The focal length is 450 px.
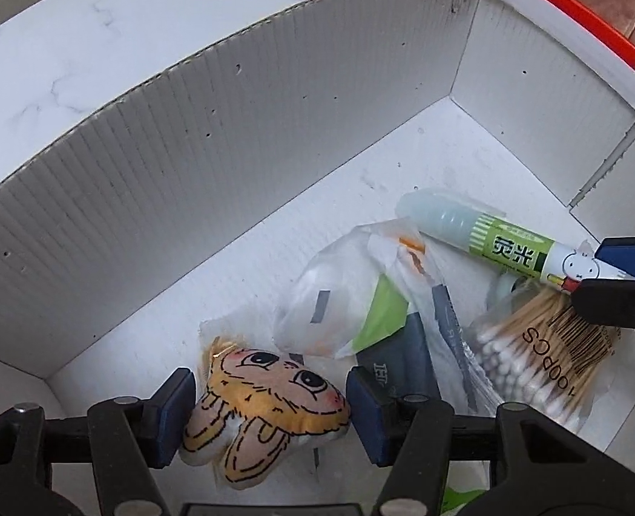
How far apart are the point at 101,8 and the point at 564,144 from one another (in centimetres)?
33.7

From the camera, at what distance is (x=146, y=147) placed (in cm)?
13.0

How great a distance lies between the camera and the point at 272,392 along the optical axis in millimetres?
126

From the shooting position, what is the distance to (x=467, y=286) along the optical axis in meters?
0.206

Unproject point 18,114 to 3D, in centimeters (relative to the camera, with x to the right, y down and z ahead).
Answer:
(-19.5, -9.8, 24.2)

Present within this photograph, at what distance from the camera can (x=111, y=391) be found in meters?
0.173

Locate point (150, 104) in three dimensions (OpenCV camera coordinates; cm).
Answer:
(-4.8, -4.5, 12.1)

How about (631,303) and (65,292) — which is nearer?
(631,303)

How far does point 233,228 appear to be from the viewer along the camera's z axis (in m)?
0.197

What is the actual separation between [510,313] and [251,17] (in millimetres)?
252

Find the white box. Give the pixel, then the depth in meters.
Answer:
[180,182], 0.152 meters

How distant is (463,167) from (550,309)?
0.331 ft

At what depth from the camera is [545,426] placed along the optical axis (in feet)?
0.273

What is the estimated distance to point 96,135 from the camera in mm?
114

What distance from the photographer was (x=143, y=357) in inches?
7.10

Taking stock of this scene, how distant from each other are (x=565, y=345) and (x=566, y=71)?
0.124 m

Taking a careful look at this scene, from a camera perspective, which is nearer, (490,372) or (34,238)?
(34,238)

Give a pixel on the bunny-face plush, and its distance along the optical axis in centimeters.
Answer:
[270,415], 12.0 centimeters

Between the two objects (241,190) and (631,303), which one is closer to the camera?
(631,303)
